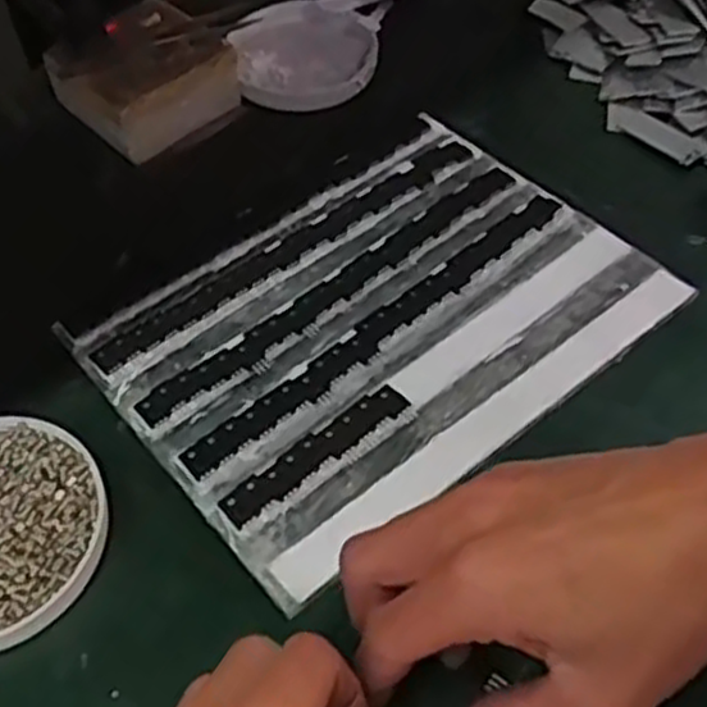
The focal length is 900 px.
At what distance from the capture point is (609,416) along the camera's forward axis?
40.5 cm

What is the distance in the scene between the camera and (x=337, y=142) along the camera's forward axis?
533 mm

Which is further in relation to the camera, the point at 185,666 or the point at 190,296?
the point at 190,296

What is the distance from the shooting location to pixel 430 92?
21.27 inches

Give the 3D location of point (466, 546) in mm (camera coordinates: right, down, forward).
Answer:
(34, 58, 283)

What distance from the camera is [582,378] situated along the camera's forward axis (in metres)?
0.41

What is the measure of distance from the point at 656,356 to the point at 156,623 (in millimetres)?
243

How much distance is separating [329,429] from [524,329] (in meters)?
0.11

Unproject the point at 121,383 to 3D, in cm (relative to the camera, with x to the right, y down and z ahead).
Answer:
(-10.8, 1.4, 41.5)

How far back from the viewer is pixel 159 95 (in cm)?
50.0

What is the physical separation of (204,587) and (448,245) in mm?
204

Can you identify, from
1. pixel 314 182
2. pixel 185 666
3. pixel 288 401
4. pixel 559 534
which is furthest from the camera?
pixel 314 182

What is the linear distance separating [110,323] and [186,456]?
3.45 inches

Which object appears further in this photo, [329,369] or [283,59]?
[283,59]

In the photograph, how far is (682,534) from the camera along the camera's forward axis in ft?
0.91

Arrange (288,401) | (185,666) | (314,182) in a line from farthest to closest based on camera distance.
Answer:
(314,182) → (288,401) → (185,666)

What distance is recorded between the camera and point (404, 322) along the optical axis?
0.43 m

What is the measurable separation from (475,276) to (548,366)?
60 millimetres

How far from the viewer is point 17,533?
0.37 metres

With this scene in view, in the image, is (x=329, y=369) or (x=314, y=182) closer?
(x=329, y=369)

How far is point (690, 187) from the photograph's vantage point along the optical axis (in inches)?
19.12

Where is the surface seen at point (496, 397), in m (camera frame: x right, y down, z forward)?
(0.062, 0.019, 0.400)

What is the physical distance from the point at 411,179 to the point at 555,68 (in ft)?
0.49
